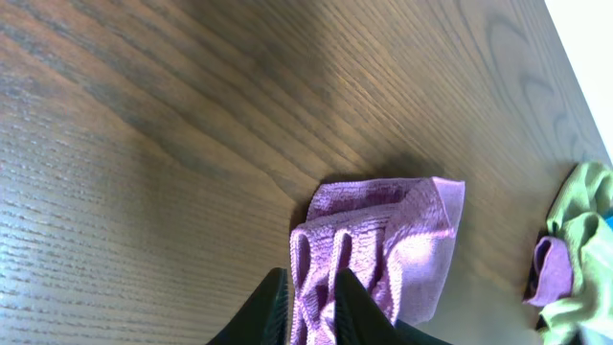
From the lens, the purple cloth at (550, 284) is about 46 centimeters away.
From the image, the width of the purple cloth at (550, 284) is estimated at 6 centimeters.
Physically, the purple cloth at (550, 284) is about 10 centimeters in length.
